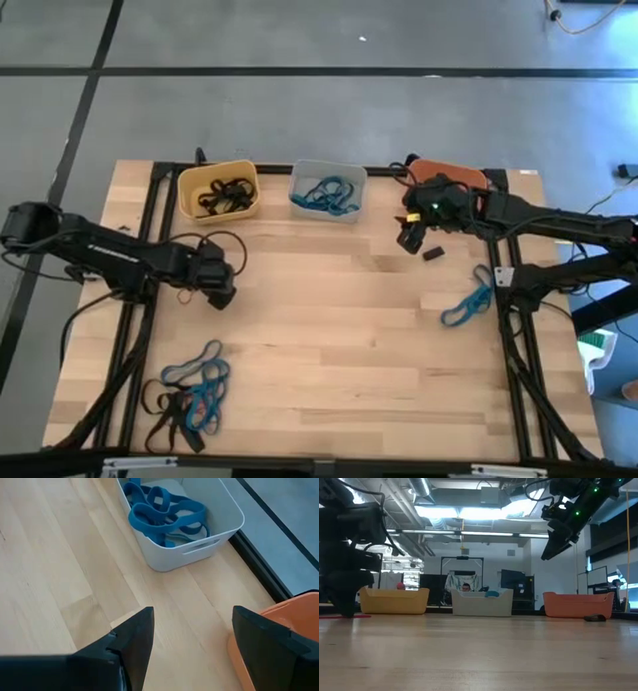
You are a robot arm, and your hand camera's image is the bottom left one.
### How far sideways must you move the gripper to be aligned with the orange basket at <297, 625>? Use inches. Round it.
Right 7 inches

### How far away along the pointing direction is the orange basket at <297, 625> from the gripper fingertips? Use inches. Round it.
6 inches

